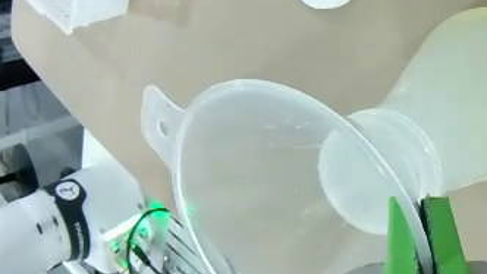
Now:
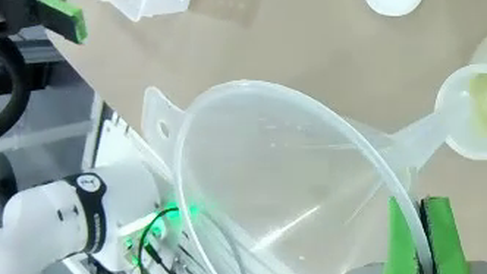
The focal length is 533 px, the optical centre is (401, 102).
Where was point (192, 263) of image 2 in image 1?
[182, 262]
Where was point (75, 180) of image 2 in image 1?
[54, 190]
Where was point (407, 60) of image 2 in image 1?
[349, 60]
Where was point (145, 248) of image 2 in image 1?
[133, 250]
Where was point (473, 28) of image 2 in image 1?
[419, 19]
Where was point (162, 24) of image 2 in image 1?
[108, 28]
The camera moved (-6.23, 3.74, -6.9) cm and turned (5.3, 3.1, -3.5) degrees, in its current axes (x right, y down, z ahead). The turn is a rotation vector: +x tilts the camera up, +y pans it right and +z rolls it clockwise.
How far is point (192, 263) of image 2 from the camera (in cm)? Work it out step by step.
In image 1: (182, 262)
Lens distortion: too large to triangulate
Depth ≈ 77.2 cm
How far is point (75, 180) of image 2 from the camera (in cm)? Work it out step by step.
In image 1: (54, 190)
Lens distortion: too large to triangulate
Depth ≈ 66.7 cm
